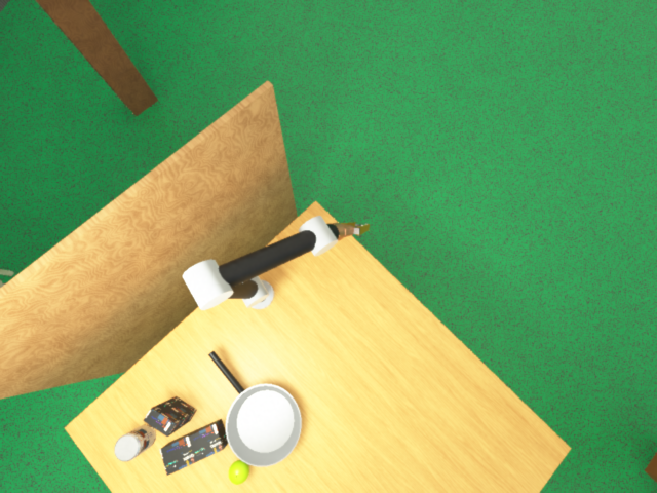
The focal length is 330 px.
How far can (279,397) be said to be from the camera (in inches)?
44.05

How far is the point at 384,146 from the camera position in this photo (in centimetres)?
210.6

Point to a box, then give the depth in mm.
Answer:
(194, 447), 1017 mm

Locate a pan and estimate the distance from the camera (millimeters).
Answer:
[261,421], 1100 millimeters

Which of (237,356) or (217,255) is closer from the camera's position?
(237,356)

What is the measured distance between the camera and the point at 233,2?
7.718 feet

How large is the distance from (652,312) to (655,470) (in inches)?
31.77

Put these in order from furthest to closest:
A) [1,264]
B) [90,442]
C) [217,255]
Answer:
[1,264] > [217,255] > [90,442]

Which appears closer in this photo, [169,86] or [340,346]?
[340,346]

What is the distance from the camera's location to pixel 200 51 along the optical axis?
2.24m

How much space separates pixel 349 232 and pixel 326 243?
17.2 cm

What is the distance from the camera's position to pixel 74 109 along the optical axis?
210.9cm

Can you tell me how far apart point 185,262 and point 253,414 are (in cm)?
58.9

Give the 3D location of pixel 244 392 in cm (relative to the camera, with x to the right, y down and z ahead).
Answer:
(-27.3, 47.8, 108.5)

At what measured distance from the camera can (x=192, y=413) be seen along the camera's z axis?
1067 millimetres

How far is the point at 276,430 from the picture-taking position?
1094 millimetres

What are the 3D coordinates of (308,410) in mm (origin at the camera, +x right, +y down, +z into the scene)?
(-67, 550, 1116)

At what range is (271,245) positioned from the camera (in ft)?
2.73

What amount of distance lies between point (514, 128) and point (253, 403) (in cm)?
221.8

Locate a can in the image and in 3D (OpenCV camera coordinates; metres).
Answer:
[134,443], at (-0.571, 0.580, 0.980)
